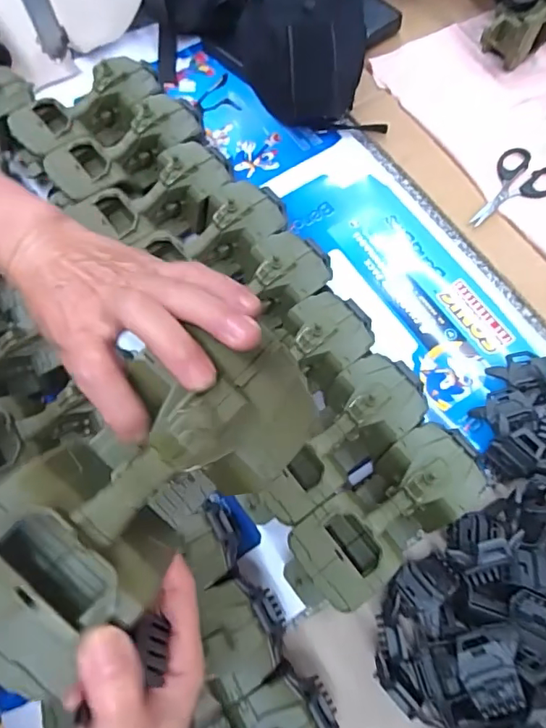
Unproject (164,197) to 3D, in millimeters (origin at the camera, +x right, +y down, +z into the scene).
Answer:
(-115, -177, 562)

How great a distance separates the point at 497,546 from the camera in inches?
17.02

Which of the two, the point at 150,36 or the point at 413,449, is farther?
the point at 150,36

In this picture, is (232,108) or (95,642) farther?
(232,108)

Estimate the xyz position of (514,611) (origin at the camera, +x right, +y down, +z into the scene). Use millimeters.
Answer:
(195, 200, 421)

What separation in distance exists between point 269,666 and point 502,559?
0.208 m

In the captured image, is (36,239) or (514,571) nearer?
(36,239)

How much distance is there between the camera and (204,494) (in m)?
0.267

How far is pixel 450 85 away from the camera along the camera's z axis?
685mm

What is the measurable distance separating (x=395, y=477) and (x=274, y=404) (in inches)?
10.40

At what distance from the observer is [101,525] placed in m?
0.217

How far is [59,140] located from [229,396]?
0.503 m

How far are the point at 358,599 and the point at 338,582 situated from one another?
1.9cm

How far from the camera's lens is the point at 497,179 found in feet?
2.051

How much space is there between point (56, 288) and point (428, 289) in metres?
0.433

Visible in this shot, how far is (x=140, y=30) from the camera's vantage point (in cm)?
73.2

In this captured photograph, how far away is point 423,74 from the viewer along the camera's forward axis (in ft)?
2.278

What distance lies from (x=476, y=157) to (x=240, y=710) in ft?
2.050

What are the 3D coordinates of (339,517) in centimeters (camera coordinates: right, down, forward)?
(5.8, 13.2, 45.2)

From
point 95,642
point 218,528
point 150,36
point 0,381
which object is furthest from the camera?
point 150,36

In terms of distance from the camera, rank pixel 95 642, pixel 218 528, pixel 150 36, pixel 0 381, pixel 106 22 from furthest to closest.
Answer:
pixel 106 22, pixel 150 36, pixel 0 381, pixel 218 528, pixel 95 642

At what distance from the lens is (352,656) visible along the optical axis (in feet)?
1.478

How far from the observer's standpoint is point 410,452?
45.1cm
